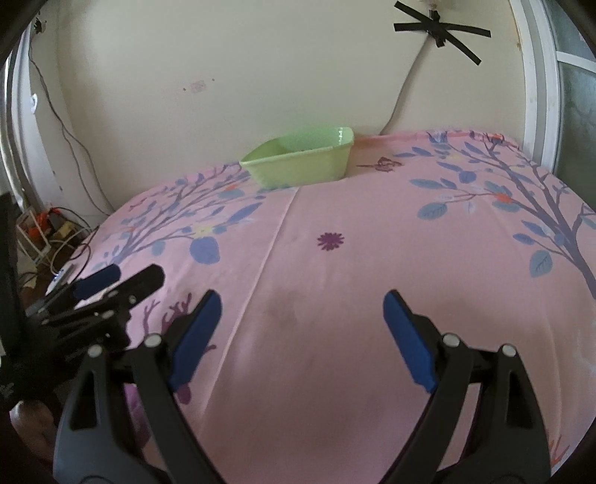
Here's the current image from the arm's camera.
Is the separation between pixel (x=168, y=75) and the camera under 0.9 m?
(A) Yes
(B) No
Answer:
A
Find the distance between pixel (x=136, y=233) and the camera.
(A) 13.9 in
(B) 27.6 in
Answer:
A
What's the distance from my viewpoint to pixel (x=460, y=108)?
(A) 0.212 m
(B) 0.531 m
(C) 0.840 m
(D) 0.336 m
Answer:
D
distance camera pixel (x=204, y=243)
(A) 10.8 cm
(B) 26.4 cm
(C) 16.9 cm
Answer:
B
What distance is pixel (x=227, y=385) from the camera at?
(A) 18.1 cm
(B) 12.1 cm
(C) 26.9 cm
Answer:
B
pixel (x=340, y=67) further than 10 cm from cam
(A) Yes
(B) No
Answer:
A
